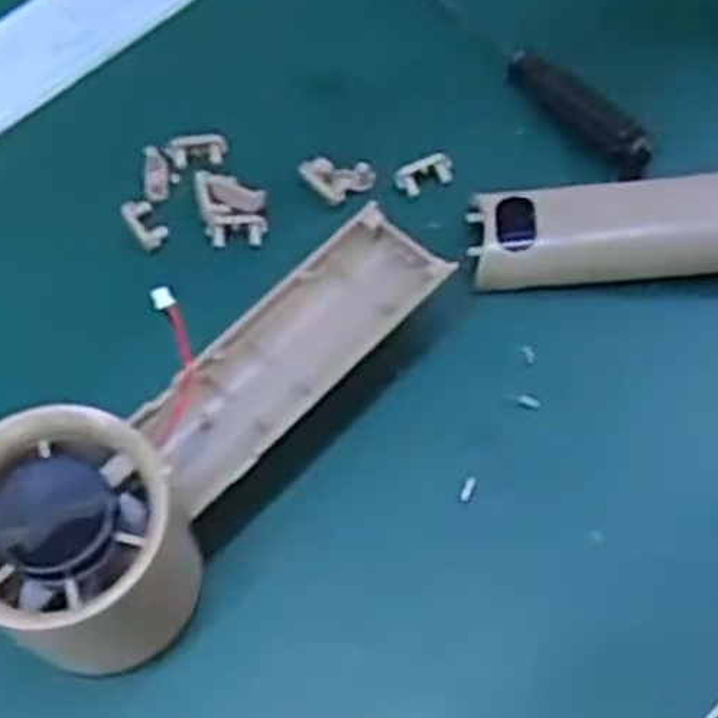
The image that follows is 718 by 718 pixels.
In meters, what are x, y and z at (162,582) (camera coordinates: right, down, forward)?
(-0.056, 0.063, 0.316)

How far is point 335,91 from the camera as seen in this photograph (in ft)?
1.341

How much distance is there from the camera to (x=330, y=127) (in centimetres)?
40.0

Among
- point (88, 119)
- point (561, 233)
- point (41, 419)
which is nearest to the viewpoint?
point (41, 419)

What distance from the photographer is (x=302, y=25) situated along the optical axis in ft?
1.339

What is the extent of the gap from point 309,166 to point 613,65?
0.110m

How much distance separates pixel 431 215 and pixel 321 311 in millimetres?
66

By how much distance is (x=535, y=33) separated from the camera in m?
0.402

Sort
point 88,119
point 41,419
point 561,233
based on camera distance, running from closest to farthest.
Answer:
point 41,419 < point 561,233 < point 88,119

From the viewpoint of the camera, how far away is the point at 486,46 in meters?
0.404

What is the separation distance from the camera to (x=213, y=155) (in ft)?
1.271

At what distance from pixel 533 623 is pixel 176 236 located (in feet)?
0.558

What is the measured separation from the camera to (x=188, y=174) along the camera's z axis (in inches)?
15.06

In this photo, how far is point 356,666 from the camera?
339mm

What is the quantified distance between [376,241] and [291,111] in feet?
0.293

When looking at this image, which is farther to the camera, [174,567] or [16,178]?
[16,178]

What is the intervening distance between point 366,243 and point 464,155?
67 millimetres

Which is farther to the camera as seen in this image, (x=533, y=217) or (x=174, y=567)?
(x=533, y=217)

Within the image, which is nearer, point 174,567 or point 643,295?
point 174,567

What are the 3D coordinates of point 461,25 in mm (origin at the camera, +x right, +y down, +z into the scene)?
(36, -117, 405)

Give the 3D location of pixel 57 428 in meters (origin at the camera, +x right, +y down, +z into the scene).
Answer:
(-0.078, 0.018, 0.290)

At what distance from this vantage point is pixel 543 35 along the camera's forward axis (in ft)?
1.314

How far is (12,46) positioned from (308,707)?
258 mm
